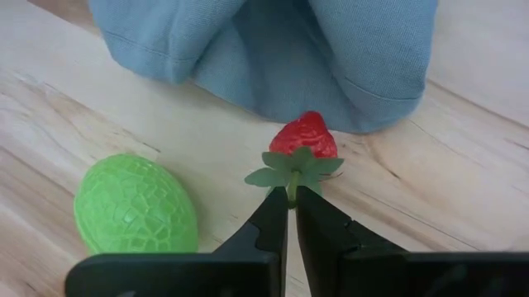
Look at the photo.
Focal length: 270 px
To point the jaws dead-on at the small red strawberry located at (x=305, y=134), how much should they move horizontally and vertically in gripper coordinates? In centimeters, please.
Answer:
0.7 centimeters right; 2.0 centimeters up
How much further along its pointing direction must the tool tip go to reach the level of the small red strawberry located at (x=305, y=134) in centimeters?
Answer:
around 1.9 centimeters
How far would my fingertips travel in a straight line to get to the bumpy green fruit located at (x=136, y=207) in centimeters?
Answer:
around 6.6 centimeters
